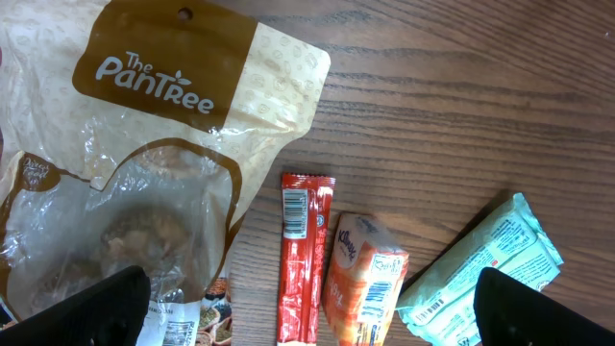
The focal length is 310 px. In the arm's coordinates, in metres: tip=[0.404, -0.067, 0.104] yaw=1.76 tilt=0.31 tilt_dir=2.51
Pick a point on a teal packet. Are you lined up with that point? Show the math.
Teal packet: pixel (506, 245)
Spot straight below the gripper: (267, 185)
Offset right in the image ≈ 0.169 m
Offset up in the image ≈ -0.048 m
Image right, in the arm's axes = (cos(yaw), sin(yaw)) = (cos(1.76), sin(1.76)) = (-0.188, 0.982)
Image up, in the arm's axes = (-sin(yaw), cos(yaw)) = (-0.982, -0.188)
Move = offset right × image right + offset up × image up = 0.169 × (-0.188, 0.982) + (-0.048) × (-0.982, -0.188) = (0.015, 0.175) m
Target = tip + move = (0.404, -0.067) + (0.015, 0.175) = (0.419, 0.108) m
Length of the move = √(0.015² + 0.175²) = 0.176 m
Lined up (within 0.02 m)? 0.176 ≥ 0.02, so no
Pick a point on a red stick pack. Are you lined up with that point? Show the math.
Red stick pack: pixel (306, 188)
Spot straight below the gripper: (267, 185)
Offset right in the image ≈ 0.023 m
Offset up in the image ≈ 0.000 m
Image right, in the arm's axes = (cos(yaw), sin(yaw)) = (cos(1.76), sin(1.76)) = (-0.188, 0.982)
Image up, in the arm's axes = (-sin(yaw), cos(yaw)) = (-0.982, -0.188)
Move = offset right × image right + offset up × image up = 0.023 × (-0.188, 0.982) + 0.000 × (-0.982, -0.188) = (-0.004, 0.023) m
Target = tip + move = (0.404, -0.067) + (-0.004, 0.023) = (0.400, -0.044) m
Length of the move = √((-0.004)² + 0.023²) = 0.023 m
Lined up (within 0.02 m)? 0.023 ≥ 0.02, so no
